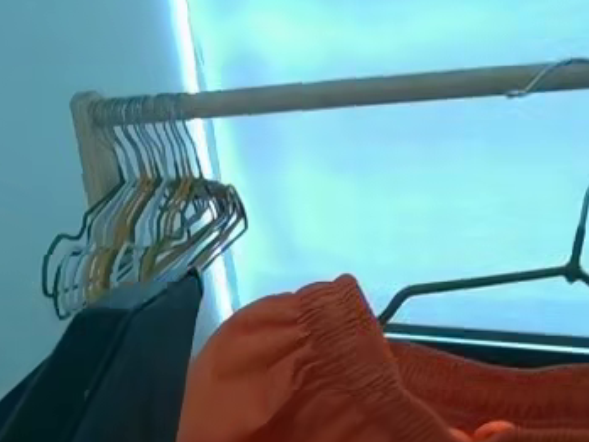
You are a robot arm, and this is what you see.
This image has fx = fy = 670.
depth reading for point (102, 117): 71.0 cm.
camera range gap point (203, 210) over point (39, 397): 70.6 cm.
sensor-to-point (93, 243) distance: 65.3 cm.
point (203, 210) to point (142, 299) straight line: 69.6 cm.
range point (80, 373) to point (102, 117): 67.3 cm.
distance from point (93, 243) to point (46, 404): 60.8 cm.
